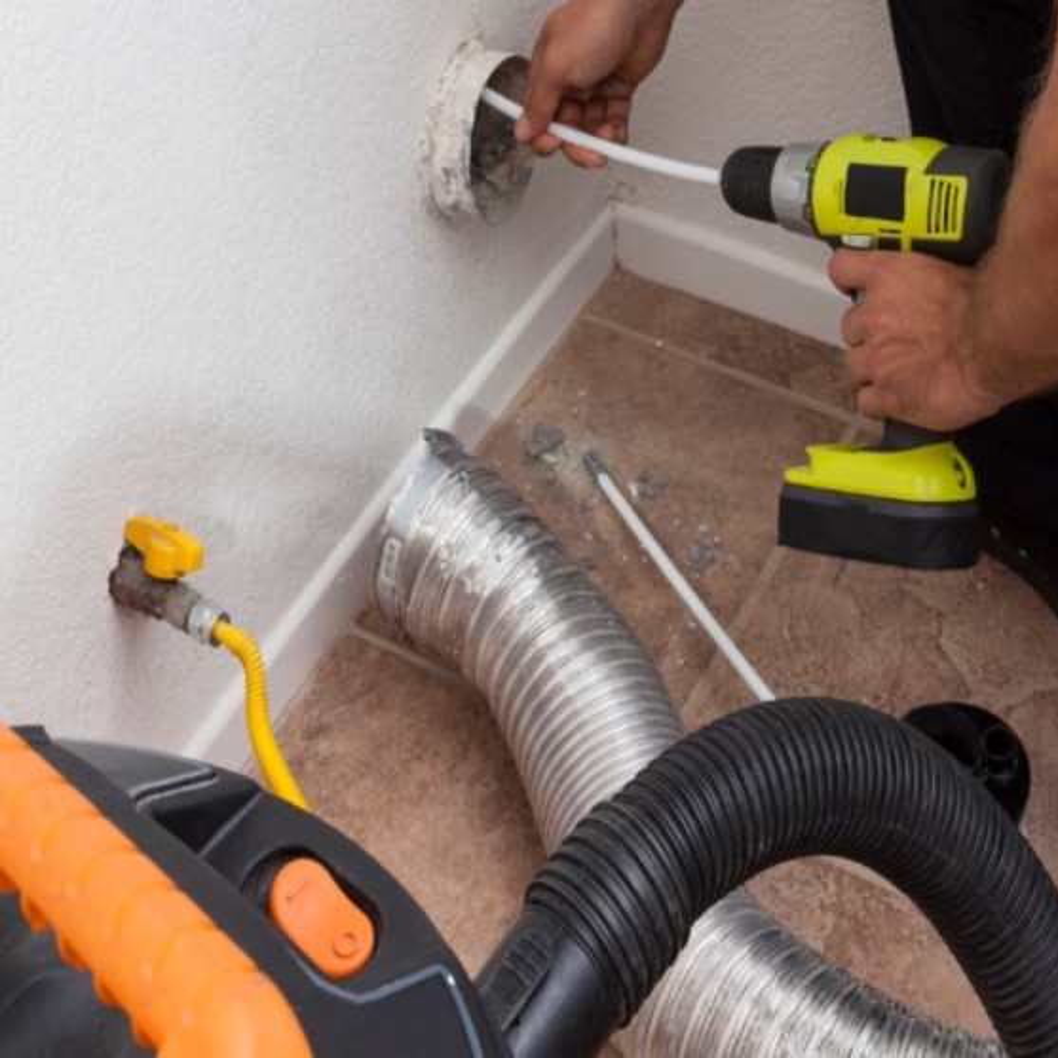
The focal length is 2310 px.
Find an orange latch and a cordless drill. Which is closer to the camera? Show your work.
Orange latch: at (321, 918), depth: about 92.9 cm
Cordless drill: at (906, 219), depth: about 133.6 cm
Comparison: 92.9 < 133.6
Closer to the camera: orange latch
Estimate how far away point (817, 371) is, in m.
1.768
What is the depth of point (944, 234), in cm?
132.8
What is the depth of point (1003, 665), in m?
1.619
